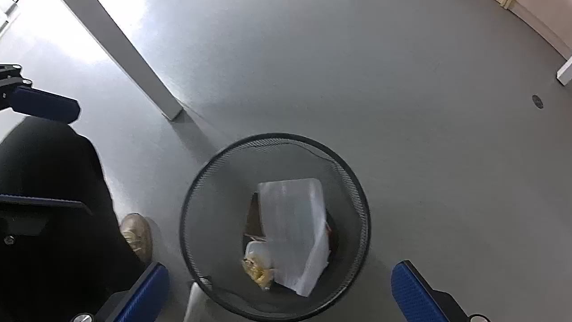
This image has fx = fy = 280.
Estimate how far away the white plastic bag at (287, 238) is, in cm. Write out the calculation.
Physical size ≈ 11.3 cm
Endpoints: (265, 241), (327, 235)
Size in the image = √((327 - 265)² + (241 - 235)²) = 62 px
Distance = focal length · physical size / size in the image = 280 · 11.3 / 62 = 51.0 cm
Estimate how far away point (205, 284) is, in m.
0.362
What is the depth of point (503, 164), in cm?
59.3
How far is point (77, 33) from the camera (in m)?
1.030
